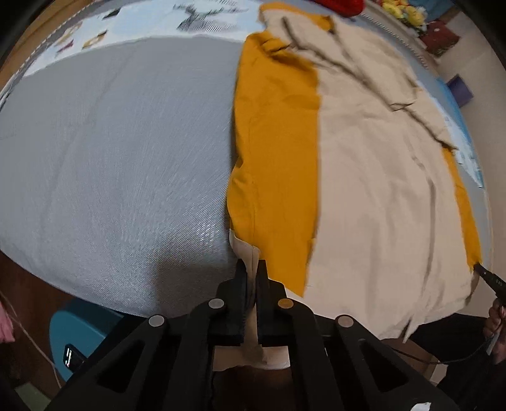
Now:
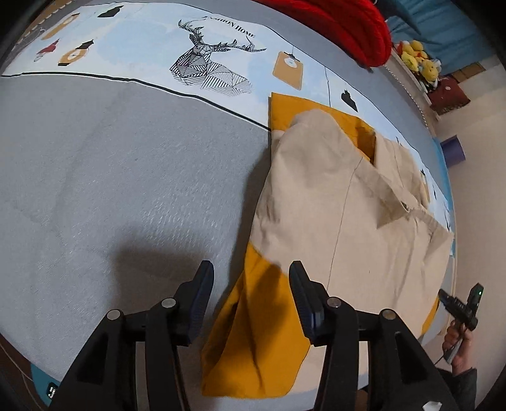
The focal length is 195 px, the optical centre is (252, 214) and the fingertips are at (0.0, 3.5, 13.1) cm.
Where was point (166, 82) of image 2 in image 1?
[175, 34]
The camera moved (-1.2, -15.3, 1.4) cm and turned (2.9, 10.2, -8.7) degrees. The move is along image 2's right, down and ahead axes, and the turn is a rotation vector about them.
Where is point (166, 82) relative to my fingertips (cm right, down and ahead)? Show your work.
In image 1: (175, 34)
Lens distortion: too large to triangulate
Estimated depth ~ 18.4 cm
Right of the camera ~ -10.6 cm
Down from the camera ~ -16.4 cm
From the fingertips = (right, down, depth) - fingertips = (-10.6, -16.4, 18.4) - (0.0, 3.5, 13.1) = (-10.6, -19.9, 5.3) cm
Between the fingers? no
